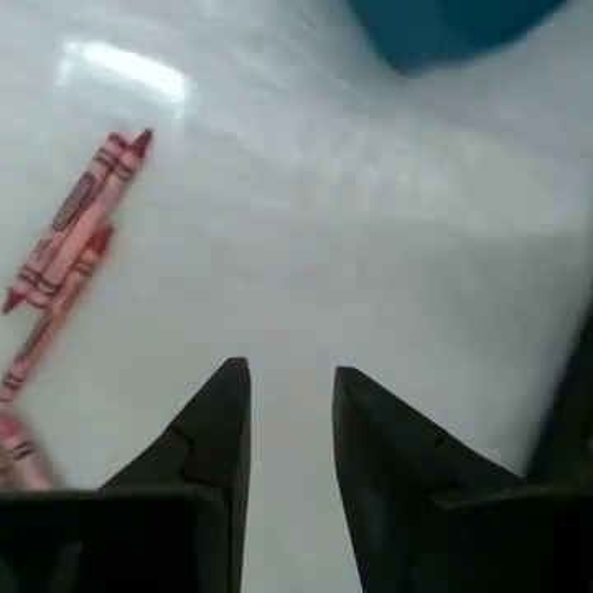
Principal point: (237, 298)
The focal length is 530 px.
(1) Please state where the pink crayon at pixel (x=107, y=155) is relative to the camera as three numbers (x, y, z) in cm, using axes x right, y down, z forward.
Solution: -5.7, -6.2, 23.1
